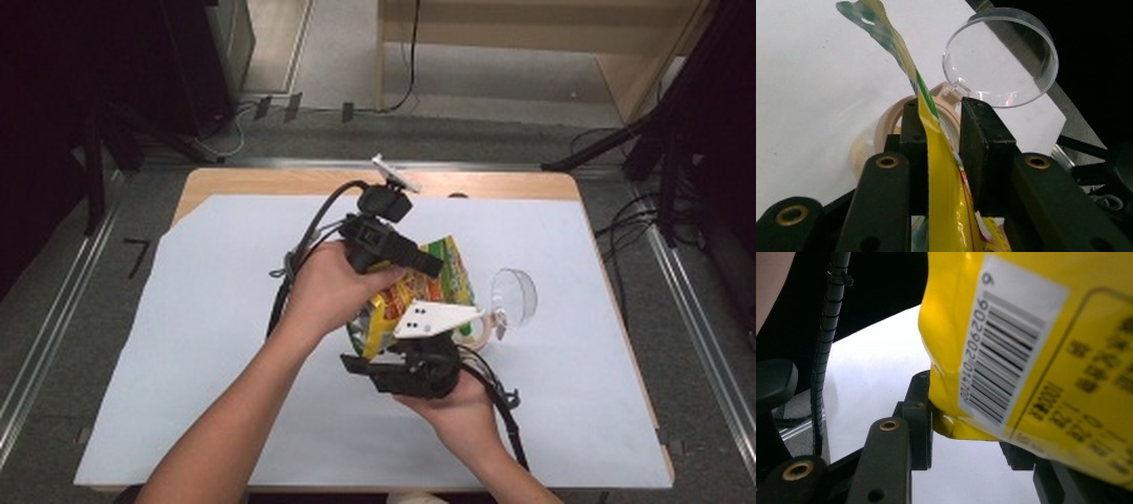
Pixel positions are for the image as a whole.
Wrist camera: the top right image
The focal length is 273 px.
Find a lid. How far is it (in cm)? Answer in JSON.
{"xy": [1001, 60], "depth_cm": 20.7}
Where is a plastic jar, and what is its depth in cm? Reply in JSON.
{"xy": [884, 122], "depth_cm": 20.4}
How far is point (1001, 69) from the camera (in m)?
0.210
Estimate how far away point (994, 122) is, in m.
0.089
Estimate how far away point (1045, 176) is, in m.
0.069
